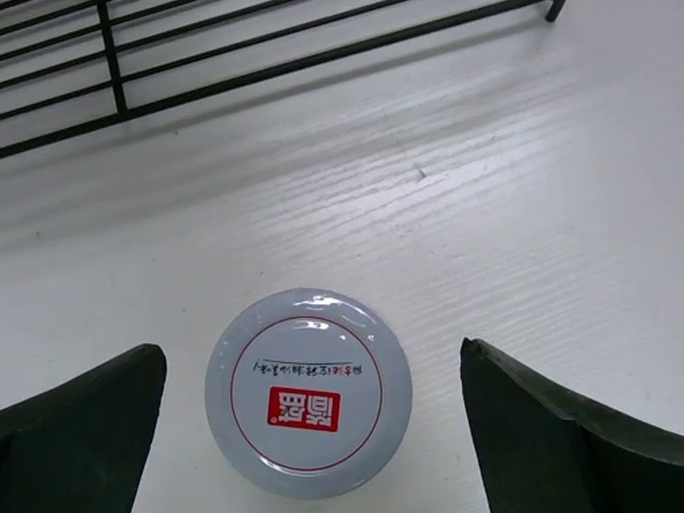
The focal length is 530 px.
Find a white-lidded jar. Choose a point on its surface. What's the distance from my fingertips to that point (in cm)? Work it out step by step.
Where the fingertips would meet: at (311, 352), depth ≈ 14.9 cm
White-lidded jar: at (309, 392), depth ≈ 15.2 cm
Ahead = object depth − fingertip depth = 15.2 − 14.9 = 0.3 cm
Right of the fingertips ≈ -0.1 cm
Down from the fingertips ≈ 1.2 cm
Distance = √(ahead² + right² + down²) = √(0.3² + (-0.1)² + 1.2²) = 1.2 cm
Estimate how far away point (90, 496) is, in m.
0.10
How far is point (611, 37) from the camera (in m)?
0.25
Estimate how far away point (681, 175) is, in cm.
23.9
